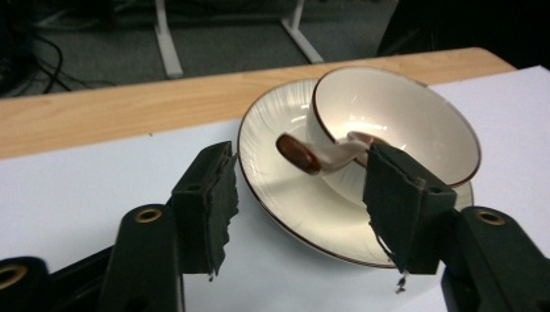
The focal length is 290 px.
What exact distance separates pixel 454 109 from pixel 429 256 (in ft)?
0.55

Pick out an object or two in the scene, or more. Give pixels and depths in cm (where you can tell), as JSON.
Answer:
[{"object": "brown spoon", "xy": [320, 156]}, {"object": "cup", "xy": [403, 116], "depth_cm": 22.3}]

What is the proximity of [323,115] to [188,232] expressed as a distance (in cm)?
15.3

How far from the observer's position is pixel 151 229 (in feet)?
0.21

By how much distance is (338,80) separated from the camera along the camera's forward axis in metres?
0.21

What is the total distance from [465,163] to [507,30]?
113.8cm

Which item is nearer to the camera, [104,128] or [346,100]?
[346,100]

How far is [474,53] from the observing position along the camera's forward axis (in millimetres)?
501

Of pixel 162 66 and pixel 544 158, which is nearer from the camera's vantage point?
pixel 544 158

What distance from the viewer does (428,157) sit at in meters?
0.21

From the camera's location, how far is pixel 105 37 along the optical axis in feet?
4.67

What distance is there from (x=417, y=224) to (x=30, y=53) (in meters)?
1.61

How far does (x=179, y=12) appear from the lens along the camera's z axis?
5.573 ft

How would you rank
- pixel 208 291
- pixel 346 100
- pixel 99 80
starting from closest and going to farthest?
pixel 208 291
pixel 346 100
pixel 99 80

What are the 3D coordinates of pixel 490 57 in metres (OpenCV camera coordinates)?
(0.379, -0.174, 0.500)

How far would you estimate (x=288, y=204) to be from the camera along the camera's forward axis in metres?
0.21

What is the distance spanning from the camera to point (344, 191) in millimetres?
181

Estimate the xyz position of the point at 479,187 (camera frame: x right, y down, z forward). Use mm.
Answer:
(188, 29, 261)
